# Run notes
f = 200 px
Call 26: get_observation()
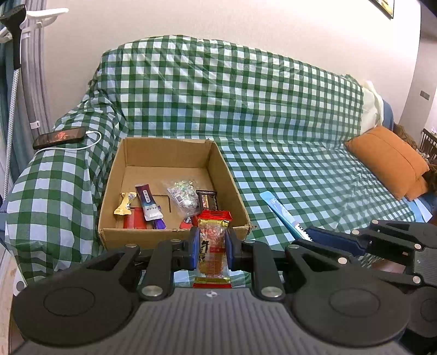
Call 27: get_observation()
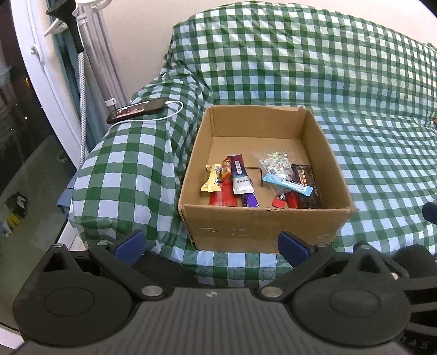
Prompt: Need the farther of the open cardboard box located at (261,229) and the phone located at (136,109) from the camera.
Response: phone

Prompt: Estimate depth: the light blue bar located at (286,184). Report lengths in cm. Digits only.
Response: 40.3

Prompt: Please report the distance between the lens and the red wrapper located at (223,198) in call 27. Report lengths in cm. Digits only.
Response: 42.1

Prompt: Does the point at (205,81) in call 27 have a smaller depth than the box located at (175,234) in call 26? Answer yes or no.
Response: no

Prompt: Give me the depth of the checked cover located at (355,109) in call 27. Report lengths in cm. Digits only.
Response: 66.7

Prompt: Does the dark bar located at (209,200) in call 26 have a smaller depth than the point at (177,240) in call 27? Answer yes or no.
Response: no

